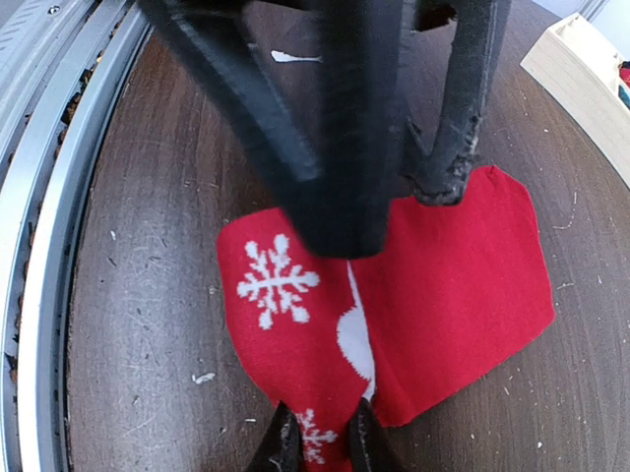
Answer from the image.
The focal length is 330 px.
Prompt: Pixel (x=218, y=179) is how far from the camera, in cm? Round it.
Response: around 13 centimeters

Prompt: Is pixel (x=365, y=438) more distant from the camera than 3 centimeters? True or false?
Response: true

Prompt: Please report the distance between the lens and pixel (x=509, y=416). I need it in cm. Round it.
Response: around 12 centimeters

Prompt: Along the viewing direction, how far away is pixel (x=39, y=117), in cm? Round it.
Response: around 13 centimeters

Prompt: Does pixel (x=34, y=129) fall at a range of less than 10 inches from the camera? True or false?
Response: true

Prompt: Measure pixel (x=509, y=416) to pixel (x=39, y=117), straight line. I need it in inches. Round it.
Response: around 11 inches

